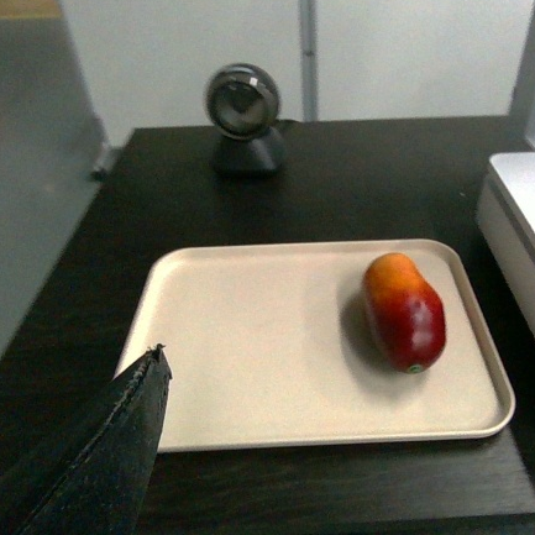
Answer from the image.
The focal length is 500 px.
Not the length, the width: how wide is the dark red mango (centimetres)? Say it as you would aloud.
six centimetres
Find the real distance, not the image one, between the beige tray and the dark red mango. (Unit: centimetres) Say it as you would aloud.
twelve centimetres
Which sits closer to the camera, the beige tray or the round black scanner, in this frame?
the beige tray
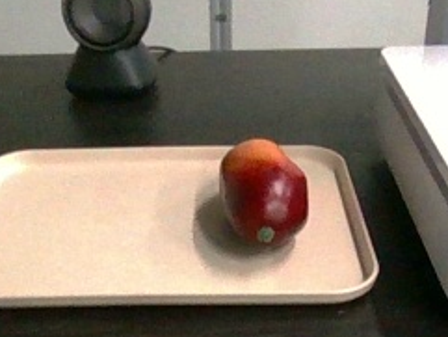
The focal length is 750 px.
Find the real distance, not the image one, between the dark red mango and the beige tray. (Unit: centimetres) Say it as you would aloud.
fourteen centimetres
Which sits closer to the camera, the black round-headed scanner or the dark red mango, in this frame?
the dark red mango
